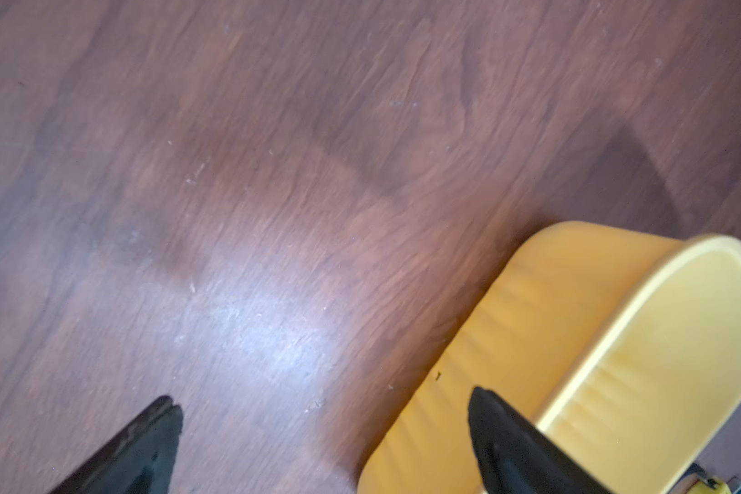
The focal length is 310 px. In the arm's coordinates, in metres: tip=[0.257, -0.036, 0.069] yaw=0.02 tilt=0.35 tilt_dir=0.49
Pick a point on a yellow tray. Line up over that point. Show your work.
Yellow tray: at (616, 331)
Going straight down, the gripper lands at: (294, 300)
Error right in the picture ~ 0.120 m
Error up in the picture ~ -0.001 m
Picture right, in the arm's axes = (cos(yaw), sin(yaw)) = (cos(0.02), sin(0.02)) = (1.000, 0.020)
Picture up, in the arm's axes = (-sin(yaw), cos(yaw)) = (-0.020, 1.000)
Move = error right * picture right + error up * picture up = 0.120 * (1.000, 0.020) + (-0.001) * (-0.020, 1.000) = (0.120, 0.001) m
New position = tip + move = (0.257, -0.036) + (0.120, 0.001) = (0.377, -0.035) m
Distance to move = sqrt(0.120**2 + 0.001**2) = 0.120 m
Lined up before moving (within 0.02 m)? 0.120 >= 0.02, so no
